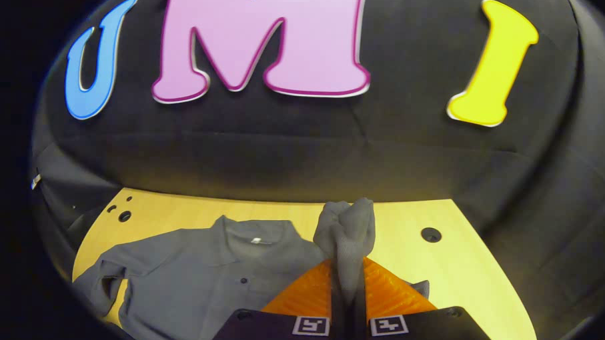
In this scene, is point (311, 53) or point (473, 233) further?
point (473, 233)

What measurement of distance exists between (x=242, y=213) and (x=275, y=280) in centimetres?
22.1

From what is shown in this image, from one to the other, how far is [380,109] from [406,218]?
1.060ft

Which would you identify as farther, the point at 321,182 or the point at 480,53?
the point at 321,182

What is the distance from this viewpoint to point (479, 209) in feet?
1.582

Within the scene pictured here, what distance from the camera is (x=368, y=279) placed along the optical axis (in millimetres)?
105

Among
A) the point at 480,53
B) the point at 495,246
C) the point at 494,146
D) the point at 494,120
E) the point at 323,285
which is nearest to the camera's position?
the point at 323,285

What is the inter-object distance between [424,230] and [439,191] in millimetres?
139

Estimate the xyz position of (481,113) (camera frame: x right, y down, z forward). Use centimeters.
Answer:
(33.0, -12.4, 28.4)

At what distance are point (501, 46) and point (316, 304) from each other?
0.453m

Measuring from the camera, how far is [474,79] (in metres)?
0.238

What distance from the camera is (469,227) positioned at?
15.97 inches

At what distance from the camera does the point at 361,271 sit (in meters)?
0.115

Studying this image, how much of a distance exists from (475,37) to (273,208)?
58.8 cm

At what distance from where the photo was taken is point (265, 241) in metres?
0.419

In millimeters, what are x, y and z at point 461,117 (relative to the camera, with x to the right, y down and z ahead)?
(285, -111, 299)

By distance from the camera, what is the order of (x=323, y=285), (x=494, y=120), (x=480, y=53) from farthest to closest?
(x=494, y=120), (x=480, y=53), (x=323, y=285)

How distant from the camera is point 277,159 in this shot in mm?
409

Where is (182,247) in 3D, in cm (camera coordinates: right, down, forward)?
(-27.9, 19.2, 39.5)

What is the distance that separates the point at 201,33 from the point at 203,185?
38.7 cm

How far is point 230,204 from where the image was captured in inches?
21.25

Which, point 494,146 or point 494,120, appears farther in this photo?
point 494,146

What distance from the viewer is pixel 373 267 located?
0.117 meters
